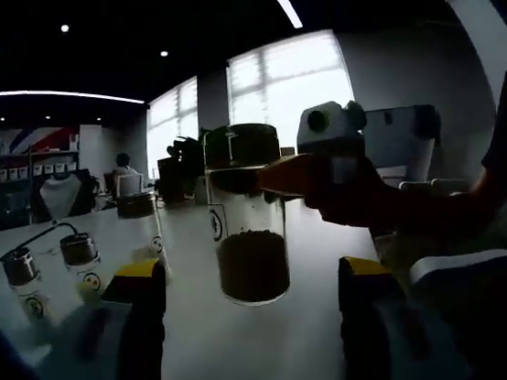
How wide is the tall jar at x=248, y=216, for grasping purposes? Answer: Roughly 4.7 centimetres.
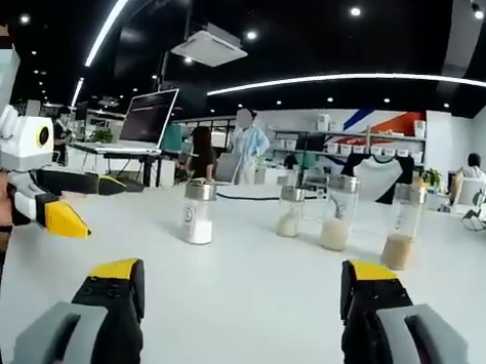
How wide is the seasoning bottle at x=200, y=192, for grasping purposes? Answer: Roughly 3.7 centimetres.
